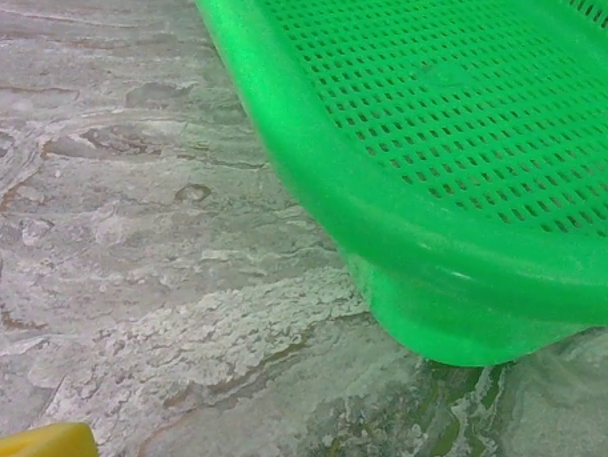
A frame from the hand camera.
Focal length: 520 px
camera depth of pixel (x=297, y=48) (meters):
0.30
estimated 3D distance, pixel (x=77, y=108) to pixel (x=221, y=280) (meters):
0.13
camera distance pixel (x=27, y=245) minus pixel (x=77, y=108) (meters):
-0.06
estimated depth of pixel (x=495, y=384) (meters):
0.16
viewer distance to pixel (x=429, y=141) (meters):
0.24
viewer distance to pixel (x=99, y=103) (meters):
0.27
